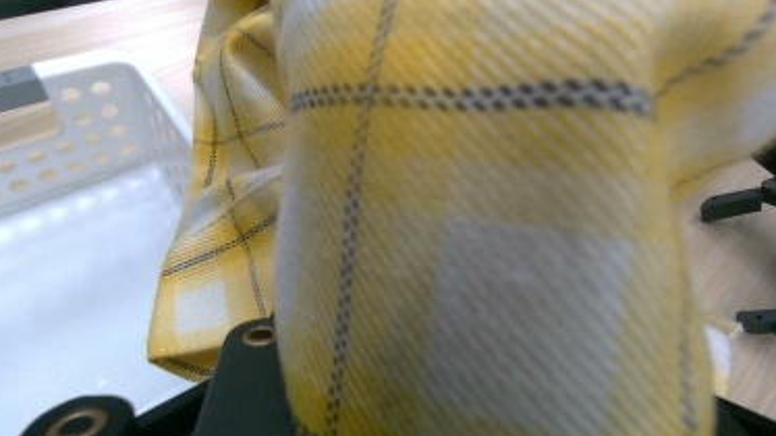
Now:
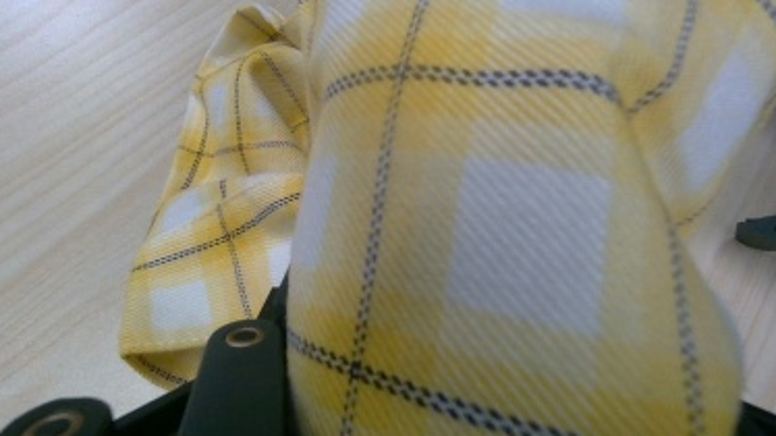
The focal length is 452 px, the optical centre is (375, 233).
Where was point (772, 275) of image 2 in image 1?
[758, 349]
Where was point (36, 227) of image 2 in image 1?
hidden
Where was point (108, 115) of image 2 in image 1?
hidden
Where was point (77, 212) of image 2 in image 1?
hidden
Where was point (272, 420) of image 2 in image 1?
on the gripper
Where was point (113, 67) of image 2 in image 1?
hidden
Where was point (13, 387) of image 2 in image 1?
hidden
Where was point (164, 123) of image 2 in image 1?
hidden
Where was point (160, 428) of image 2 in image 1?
on the gripper
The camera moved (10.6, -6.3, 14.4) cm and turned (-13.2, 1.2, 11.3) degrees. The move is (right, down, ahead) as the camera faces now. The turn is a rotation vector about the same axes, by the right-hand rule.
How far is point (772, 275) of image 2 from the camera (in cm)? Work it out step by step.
Match in image 1: (758, 349)
Lens distortion: small
Without the rotation = (758, 349) rotated by (13.2, -1.2, -11.3) degrees = (742, 169)
Shift in y = 169 − 275 = -106 px
Pixels from centre = 169 − 233 = -64 px
Depth = (focal length × move down − pixels from centre × move ahead) / shift = (452 × (-6.3) − (-64) × 14.4) / (-106) = (-2847.6 − (-921.6)) / (-106) = -1926 / (-106) = 18.2 cm
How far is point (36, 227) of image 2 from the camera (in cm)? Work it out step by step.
Match in image 1: hidden, so can't triangulate
Depth ≈ 14.6 cm
